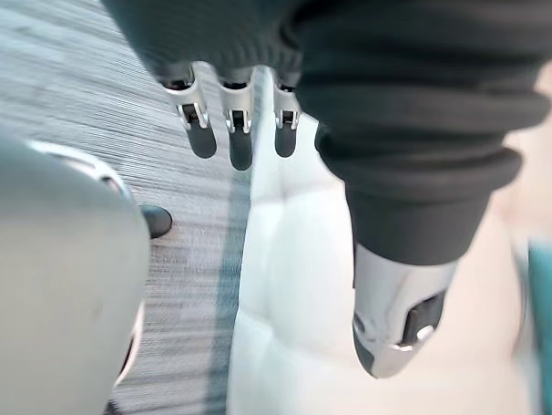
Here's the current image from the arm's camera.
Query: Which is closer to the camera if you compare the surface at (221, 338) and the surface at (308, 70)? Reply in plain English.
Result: The surface at (308, 70) is closest.
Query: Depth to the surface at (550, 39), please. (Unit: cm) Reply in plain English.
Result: I'd estimate 4.2 centimetres.
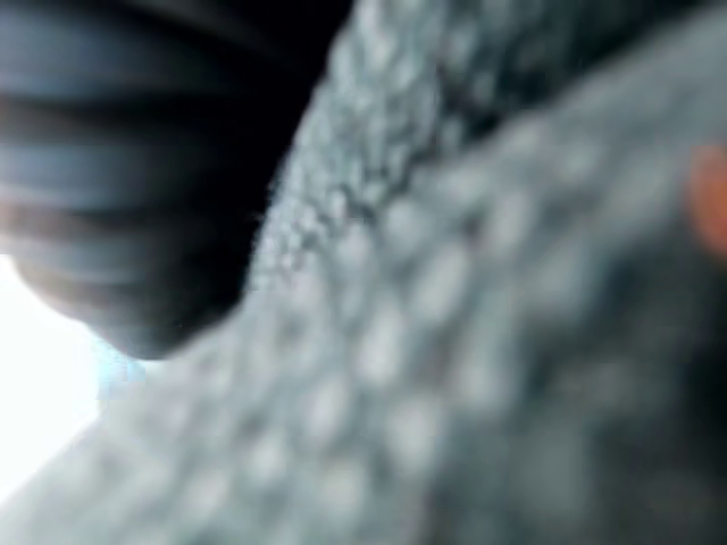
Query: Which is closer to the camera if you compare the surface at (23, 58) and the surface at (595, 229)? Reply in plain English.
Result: The surface at (595, 229) is closest.
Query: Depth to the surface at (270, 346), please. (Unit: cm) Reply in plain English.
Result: I'd estimate 4.4 centimetres.
